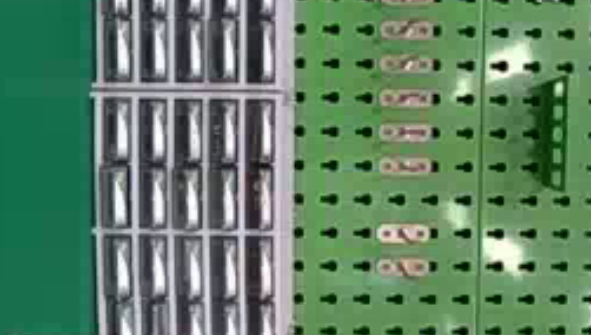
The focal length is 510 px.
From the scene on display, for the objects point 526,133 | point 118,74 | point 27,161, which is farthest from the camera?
point 526,133

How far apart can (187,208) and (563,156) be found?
1.612ft

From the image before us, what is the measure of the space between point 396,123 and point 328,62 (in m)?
0.136

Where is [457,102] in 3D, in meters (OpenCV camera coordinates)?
(0.240, -0.096, 0.727)

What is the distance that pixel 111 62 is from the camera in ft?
2.027

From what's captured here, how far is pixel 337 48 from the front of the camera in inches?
29.19

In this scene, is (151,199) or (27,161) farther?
(151,199)

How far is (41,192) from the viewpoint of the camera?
1.719 feet

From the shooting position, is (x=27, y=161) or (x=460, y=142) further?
(x=460, y=142)

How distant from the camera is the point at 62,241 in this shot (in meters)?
0.561

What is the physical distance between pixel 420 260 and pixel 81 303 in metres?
0.449

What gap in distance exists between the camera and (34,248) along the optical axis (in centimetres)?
51.5

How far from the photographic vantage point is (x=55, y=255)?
55.1 centimetres

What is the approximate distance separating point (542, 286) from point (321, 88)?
445mm

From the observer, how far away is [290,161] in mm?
704

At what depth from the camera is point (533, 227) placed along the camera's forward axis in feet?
2.379

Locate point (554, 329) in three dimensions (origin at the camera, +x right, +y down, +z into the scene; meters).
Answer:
(0.393, 0.246, 0.733)

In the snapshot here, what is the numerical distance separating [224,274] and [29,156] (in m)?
0.246

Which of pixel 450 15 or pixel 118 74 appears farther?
pixel 450 15

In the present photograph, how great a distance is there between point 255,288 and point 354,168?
0.760 feet

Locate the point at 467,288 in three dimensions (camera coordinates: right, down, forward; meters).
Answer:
(0.259, 0.183, 0.743)

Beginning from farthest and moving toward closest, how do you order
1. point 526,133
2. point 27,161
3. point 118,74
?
point 526,133 > point 118,74 > point 27,161

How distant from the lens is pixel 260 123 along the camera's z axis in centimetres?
60.6
